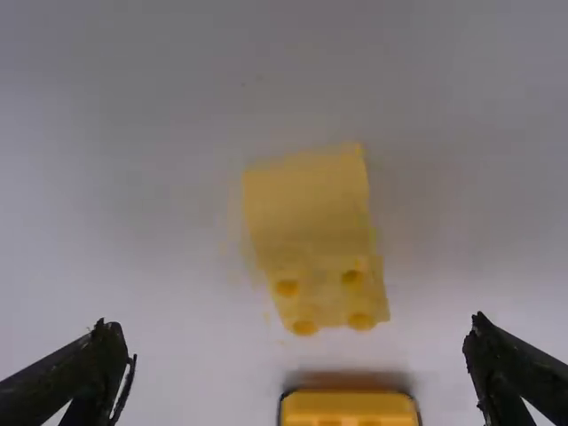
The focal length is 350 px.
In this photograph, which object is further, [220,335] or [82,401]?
[220,335]

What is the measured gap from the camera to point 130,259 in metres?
0.118

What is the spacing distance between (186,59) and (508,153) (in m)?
0.082

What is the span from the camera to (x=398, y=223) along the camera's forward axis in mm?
102

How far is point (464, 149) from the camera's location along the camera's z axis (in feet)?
0.287

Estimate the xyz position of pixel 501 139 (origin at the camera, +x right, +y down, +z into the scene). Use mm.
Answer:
(52, -19, 85)

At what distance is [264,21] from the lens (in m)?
0.074

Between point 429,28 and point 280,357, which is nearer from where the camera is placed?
point 429,28

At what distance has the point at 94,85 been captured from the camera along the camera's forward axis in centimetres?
8.4

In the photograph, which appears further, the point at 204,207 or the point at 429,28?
the point at 204,207

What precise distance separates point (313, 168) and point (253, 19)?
0.037m

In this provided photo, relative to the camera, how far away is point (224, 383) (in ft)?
0.535

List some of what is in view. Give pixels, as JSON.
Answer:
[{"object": "blurred yellow block", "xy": [311, 209]}]

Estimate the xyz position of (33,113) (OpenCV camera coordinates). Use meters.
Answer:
(-0.067, -0.027, 0.089)

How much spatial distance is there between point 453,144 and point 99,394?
10.7 cm

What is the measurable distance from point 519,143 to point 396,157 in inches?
1.18

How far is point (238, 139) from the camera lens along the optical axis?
0.090 meters

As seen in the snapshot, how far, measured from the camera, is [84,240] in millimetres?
114
